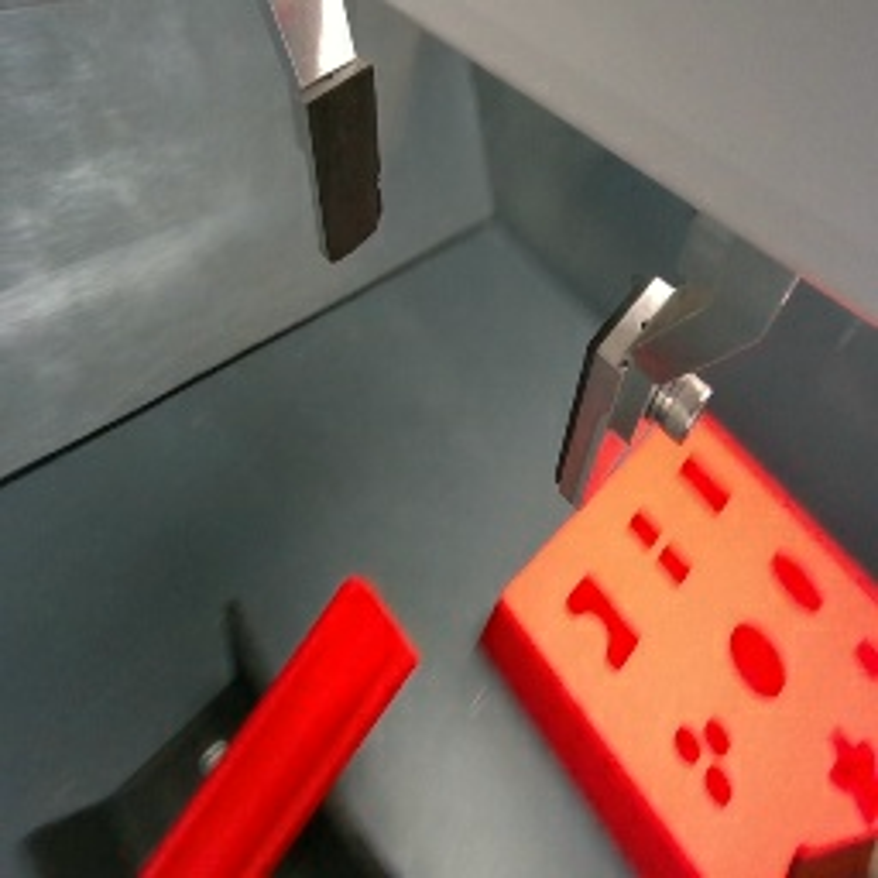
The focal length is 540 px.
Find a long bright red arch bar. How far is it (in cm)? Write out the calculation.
Pixel: (276, 773)
Opposite edges: (248, 724), (330, 781)
Span in pixels = √((330 − 248)² + (781 − 724)²) = 100 px
Real span ≈ 4.1 cm
Distance = focal length × real span / span in pixels = 540 × 4.1 / 100 = 22.1 cm
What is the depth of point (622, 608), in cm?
32.6
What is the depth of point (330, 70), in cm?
13.9
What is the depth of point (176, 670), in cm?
30.3
